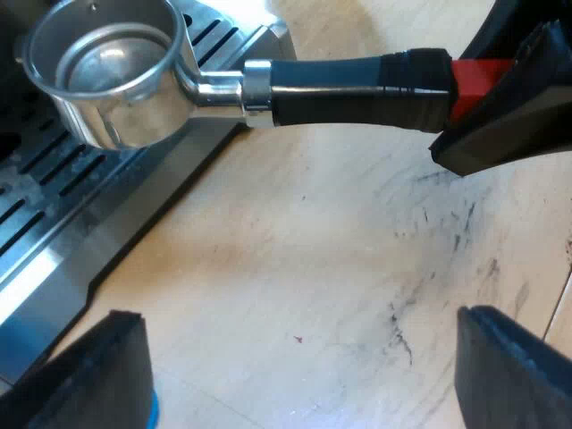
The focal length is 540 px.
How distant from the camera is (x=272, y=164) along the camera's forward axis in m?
0.397

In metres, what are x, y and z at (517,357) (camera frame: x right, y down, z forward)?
(0.038, 0.022, 0.094)

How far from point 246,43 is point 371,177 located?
5.10 inches

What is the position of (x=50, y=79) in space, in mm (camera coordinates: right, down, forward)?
(-92, -56, 207)

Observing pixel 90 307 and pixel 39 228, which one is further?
pixel 90 307

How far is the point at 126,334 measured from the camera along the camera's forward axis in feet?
0.333

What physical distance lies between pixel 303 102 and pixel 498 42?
0.257 feet

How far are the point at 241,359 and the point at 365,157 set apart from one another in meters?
0.176

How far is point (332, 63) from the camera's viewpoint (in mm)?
215

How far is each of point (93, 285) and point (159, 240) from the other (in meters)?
0.049

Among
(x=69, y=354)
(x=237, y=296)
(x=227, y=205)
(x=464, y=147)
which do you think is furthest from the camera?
(x=227, y=205)

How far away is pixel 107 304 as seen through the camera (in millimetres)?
335

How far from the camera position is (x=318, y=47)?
0.468m

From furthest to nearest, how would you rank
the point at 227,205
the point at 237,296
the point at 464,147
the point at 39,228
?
the point at 227,205
the point at 237,296
the point at 39,228
the point at 464,147

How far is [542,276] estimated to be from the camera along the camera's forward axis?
1.147 ft

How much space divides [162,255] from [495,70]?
0.231m

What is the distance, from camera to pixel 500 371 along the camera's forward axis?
0.100 meters

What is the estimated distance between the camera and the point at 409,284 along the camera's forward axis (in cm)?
34.6

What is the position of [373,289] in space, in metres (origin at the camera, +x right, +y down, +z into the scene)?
(0.051, 0.039, 0.344)

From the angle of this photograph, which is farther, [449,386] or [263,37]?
[263,37]

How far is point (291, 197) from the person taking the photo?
15.03 inches

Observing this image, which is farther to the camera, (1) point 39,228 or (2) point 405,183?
(2) point 405,183

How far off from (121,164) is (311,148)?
0.143 meters
